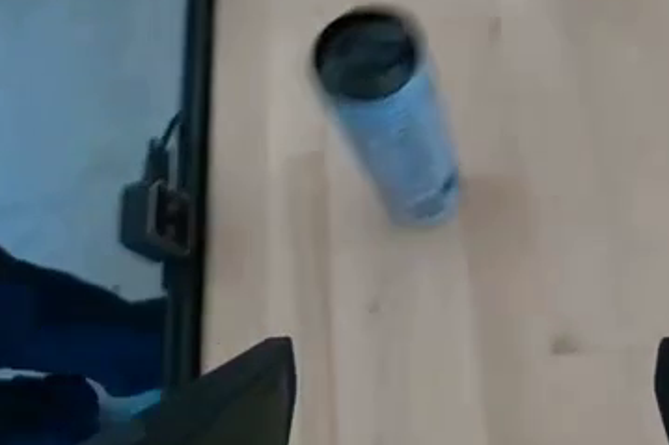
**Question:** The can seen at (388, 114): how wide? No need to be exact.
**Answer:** I'd put it at 5 centimetres.

